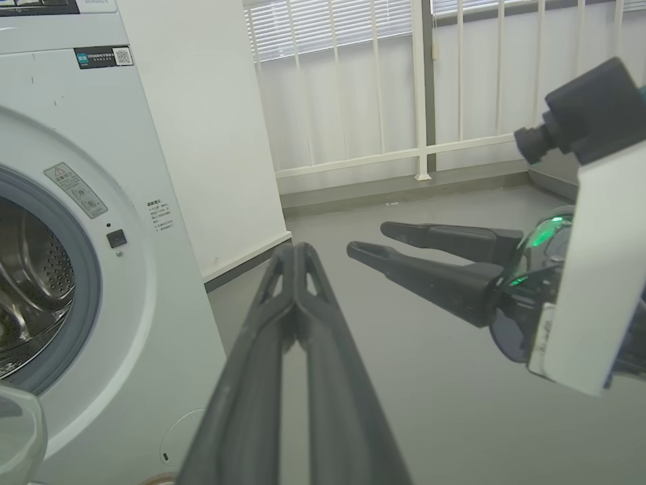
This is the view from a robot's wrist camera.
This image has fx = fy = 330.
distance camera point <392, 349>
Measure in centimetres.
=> 84.7 centimetres, roughly.
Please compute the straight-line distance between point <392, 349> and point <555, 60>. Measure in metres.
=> Just about 1.599 metres.
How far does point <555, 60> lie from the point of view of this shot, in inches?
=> The depth is 60.7 inches.
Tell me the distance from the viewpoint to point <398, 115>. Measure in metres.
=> Roughly 1.631 metres from the viewpoint.
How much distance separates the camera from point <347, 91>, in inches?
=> Looks like 63.0 inches.
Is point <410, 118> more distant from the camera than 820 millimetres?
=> yes
